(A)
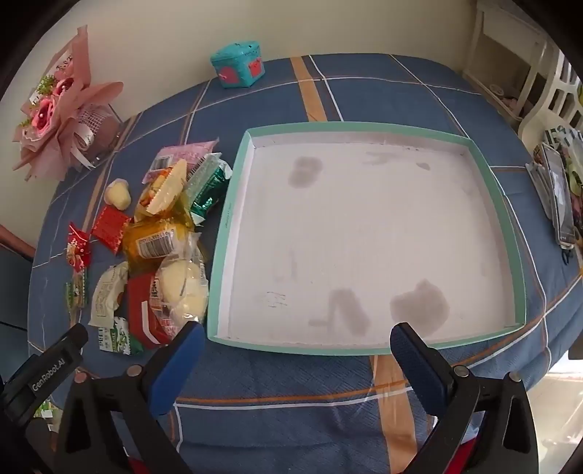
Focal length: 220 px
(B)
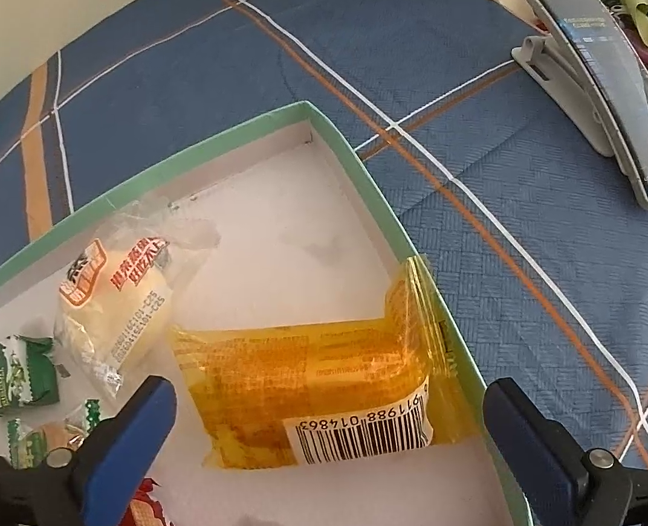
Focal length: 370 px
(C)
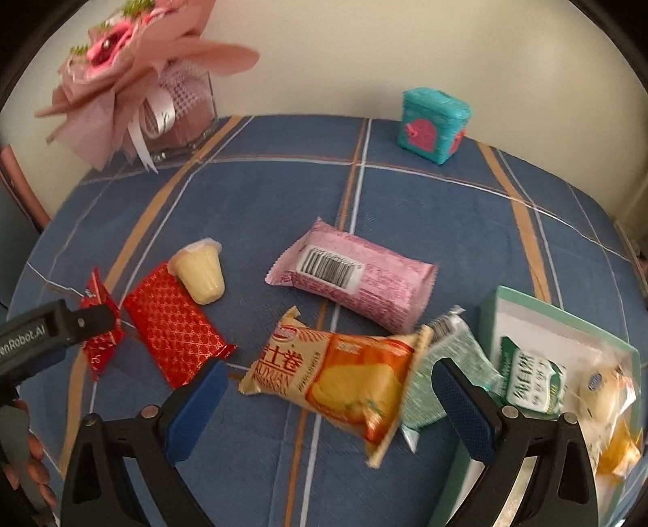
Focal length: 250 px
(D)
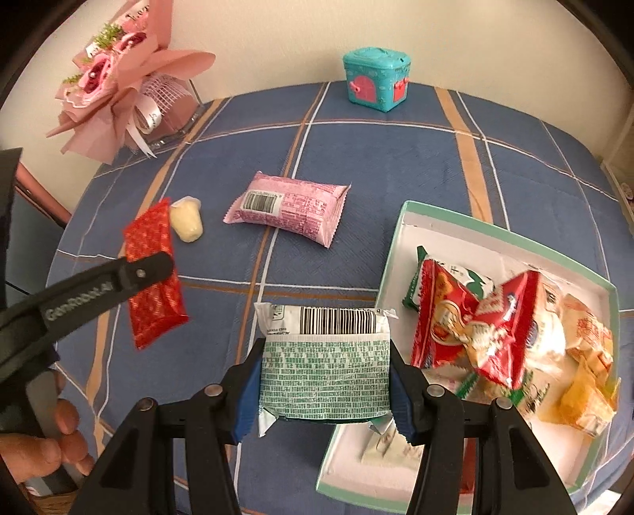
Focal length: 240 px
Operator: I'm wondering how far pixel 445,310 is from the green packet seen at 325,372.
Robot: 7.7 centimeters
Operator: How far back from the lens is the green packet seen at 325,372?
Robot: 9.3 centimeters
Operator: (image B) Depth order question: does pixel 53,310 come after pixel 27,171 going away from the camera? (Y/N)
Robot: N
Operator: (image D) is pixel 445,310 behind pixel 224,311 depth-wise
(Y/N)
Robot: N
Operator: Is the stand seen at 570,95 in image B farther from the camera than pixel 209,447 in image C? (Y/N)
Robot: Y
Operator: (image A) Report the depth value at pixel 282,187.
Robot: 22.7 centimeters
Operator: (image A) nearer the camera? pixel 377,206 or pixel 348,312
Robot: pixel 348,312
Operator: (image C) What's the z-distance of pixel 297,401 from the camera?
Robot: 11.3 centimeters
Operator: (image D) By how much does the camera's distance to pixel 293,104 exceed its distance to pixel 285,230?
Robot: 8.5 centimeters
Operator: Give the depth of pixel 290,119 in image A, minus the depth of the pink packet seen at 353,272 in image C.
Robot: 11.4 centimeters
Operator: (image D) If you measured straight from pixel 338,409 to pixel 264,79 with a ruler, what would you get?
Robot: 51.6 centimeters
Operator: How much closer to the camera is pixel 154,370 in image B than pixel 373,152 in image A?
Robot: 7.6 centimeters
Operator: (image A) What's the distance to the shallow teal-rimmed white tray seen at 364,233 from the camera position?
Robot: 19.9 centimeters
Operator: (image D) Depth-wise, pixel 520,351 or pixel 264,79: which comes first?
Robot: pixel 520,351
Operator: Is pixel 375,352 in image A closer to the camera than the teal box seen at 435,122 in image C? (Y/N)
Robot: Y
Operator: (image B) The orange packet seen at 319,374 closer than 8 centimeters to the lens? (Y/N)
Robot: N
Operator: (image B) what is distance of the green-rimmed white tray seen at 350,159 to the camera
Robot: 16.6 centimeters
